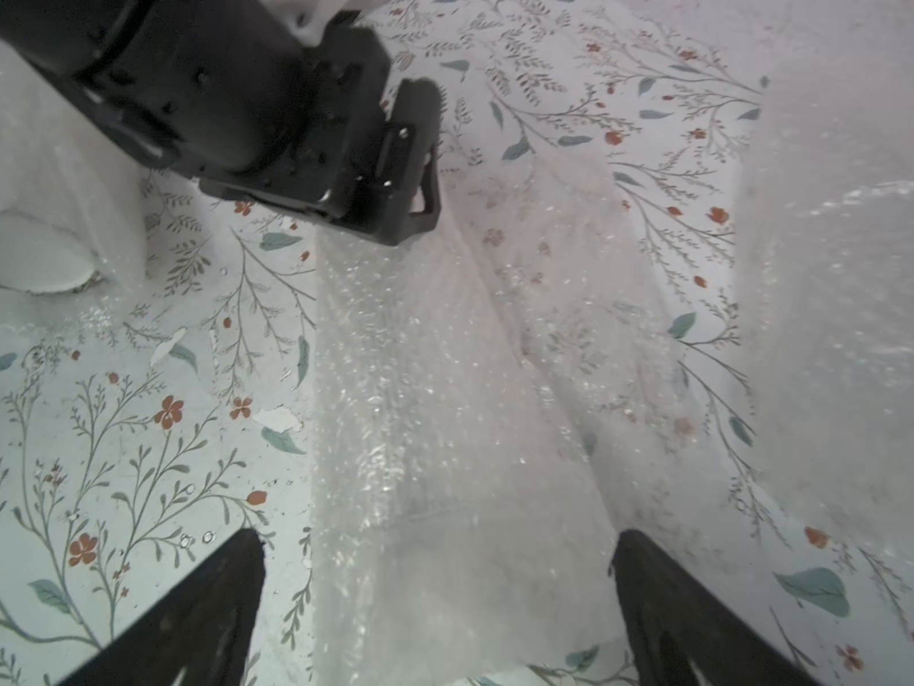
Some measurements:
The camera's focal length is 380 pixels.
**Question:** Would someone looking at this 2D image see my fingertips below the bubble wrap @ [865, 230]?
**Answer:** Yes

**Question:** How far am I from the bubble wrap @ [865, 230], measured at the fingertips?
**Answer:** About 0.27 meters

